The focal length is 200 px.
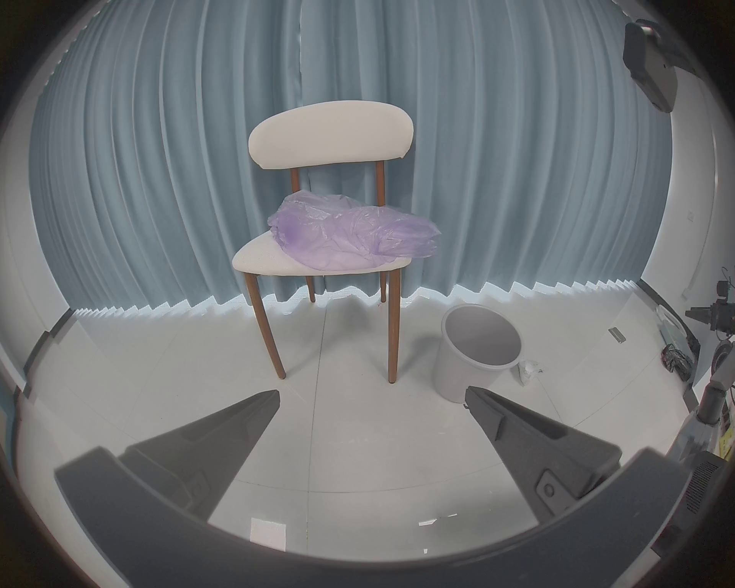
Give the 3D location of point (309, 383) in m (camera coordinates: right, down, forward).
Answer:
(-0.190, 0.293, 0.606)

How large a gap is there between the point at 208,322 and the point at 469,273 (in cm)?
131.6

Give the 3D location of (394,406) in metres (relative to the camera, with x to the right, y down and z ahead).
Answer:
(0.082, 0.336, 0.544)

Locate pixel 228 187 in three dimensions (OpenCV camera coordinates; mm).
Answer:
(-521, -404, 590)

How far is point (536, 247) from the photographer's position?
33.12 inches

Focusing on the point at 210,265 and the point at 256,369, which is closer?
the point at 256,369

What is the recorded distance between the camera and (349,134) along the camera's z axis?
18.40 inches

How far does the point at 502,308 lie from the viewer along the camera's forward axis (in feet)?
2.887

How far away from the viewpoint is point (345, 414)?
20.66 inches

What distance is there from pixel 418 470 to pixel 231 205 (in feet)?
3.462

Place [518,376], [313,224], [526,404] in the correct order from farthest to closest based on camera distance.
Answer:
1. [518,376]
2. [526,404]
3. [313,224]

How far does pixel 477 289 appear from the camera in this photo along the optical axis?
92.7 centimetres

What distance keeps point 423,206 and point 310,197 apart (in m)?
0.466

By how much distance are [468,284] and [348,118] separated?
0.880 m

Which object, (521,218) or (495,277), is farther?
(495,277)

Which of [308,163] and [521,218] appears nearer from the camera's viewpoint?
[308,163]

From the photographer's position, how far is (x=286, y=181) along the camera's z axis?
2.118 feet

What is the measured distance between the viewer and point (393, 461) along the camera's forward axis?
413 millimetres

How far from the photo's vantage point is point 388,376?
0.592m

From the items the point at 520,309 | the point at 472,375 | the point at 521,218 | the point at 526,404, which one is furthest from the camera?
the point at 520,309

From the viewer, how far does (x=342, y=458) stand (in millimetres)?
422

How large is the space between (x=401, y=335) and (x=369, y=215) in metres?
0.572

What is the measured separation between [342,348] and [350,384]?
155 mm
